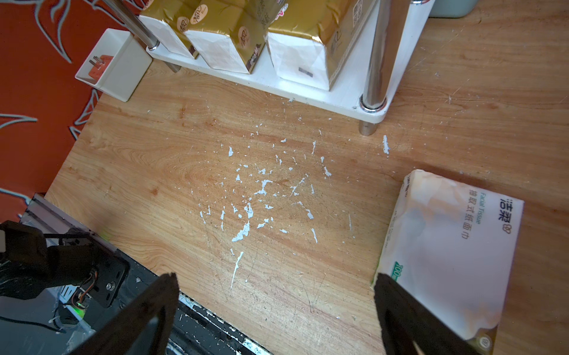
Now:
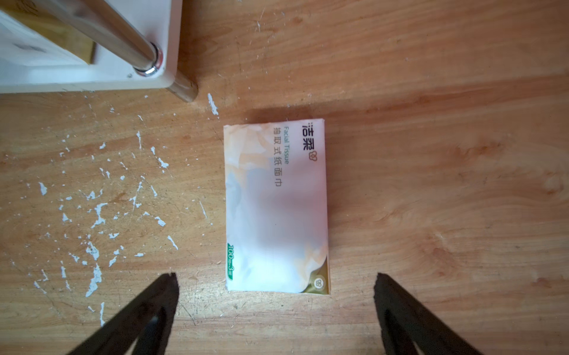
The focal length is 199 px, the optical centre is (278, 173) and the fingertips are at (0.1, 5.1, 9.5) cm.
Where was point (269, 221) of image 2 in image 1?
[447, 264]
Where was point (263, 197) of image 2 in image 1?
[445, 241]
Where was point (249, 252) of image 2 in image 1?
[417, 279]
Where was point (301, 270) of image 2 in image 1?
[469, 322]
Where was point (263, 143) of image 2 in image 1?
[457, 198]
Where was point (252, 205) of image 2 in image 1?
[433, 243]
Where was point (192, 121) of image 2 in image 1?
[363, 151]
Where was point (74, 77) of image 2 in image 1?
[311, 95]
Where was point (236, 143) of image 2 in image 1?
[428, 187]
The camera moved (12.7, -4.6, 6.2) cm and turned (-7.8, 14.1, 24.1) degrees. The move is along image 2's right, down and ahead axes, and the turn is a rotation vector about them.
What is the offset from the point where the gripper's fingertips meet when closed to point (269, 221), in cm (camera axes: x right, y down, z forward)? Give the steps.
In image 1: (447, 264)
Lens distortion: small
Without the rotation = (447, 264) rotated by (7.8, -14.1, -24.1) degrees = (386, 169)
Disparity in x = 386 - 269 = 117 px
Pixels from centre = 386 - 278 = 108 px
Depth = (focal length * move right - pixels from centre * move ahead) / disparity = (199 * 12.7 - 108 * 6.2) / 117 = (2527.3 - 669.6) / 117 = 1857.7 / 117 = 15.9 cm
Right of the camera ≈ -0.7 cm
Down from the camera ≈ 3.6 cm
From the fingertips = (right, down, depth) - fingertips = (-0.7, 3.6, 15.9) - (0.1, 5.1, 9.5) = (-0.8, -1.5, 6.4) cm
Between the fingers? no
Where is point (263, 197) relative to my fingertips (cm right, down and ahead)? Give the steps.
In image 1: (445, 241)
Lens distortion: small
Without the rotation = (445, 241) rotated by (7.8, -14.1, -24.1) degrees = (379, 153)
Disparity in x = 379 - 263 = 116 px
Pixels from centre = 379 - 278 = 101 px
Depth = (focal length * move right - pixels from centre * move ahead) / disparity = (199 * 12.7 - 101 * 6.2) / 116 = (2527.3 - 626.2) / 116 = 1901.1 / 116 = 16.4 cm
Right of the camera = (x - centre x) * depth / focal length = (263 - 278) * 16.4 / 199 = -1.2 cm
Down from the camera = (y - centre y) * depth / focal length = (197 - 173) * 16.4 / 199 = 2.0 cm
From the fingertips = (right, down, depth) - fingertips = (-1.2, 2.0, 16.4) - (0.1, 5.1, 9.5) = (-1.3, -3.1, 6.9) cm
Between the fingers? no
